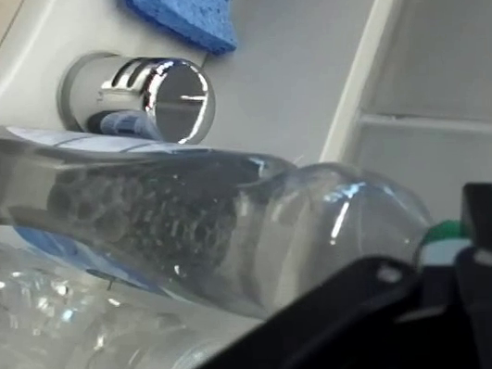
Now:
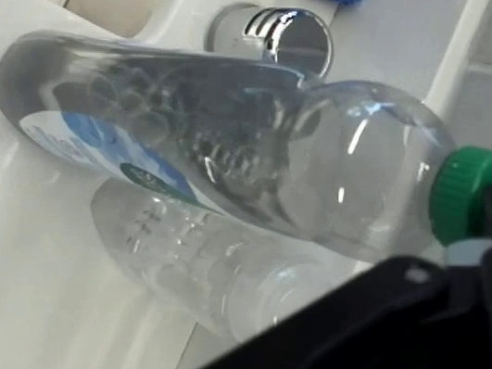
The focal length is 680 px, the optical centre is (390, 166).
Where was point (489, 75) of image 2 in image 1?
[386, 126]
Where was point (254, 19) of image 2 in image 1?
[122, 69]
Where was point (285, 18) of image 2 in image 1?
[162, 69]
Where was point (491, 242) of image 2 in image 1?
on the gripper
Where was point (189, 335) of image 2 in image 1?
out of view
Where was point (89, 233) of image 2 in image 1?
out of view
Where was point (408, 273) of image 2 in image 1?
on the gripper
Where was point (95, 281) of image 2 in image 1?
out of view
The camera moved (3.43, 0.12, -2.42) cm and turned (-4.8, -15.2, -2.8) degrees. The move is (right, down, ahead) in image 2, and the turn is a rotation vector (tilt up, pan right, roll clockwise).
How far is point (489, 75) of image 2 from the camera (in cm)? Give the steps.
In image 1: (386, 126)
Lens distortion: small
Corrected for the turn = (386, 126) rotated by (4.8, 15.2, 2.8) degrees = (575, 70)
Disparity in x = 575 - 489 = 86 px
Pixels from centre = 575 - 390 = 185 px
Depth = (focal length · move right - pixels from centre · move ahead) / disparity = (680 · 3.43 - 185 · (-2.42)) / 86 = (2332.4 - (-447.7)) / 86 = 2780.1 / 86 = 32.3 cm
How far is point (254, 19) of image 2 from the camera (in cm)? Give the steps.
In image 1: (122, 69)
Lens distortion: small
Corrected for the turn = (122, 69) rotated by (4.8, 15.2, 2.8) degrees = (318, 10)
Disparity in x = 318 - 254 = 64 px
Pixels from centre = 318 - 390 = -72 px
Depth = (focal length · move right - pixels from centre · move ahead) / disparity = (680 · 3.43 - (-72) · (-2.42)) / 64 = (2332.4 - 174.24) / 64 = 2158.16 / 64 = 33.7 cm
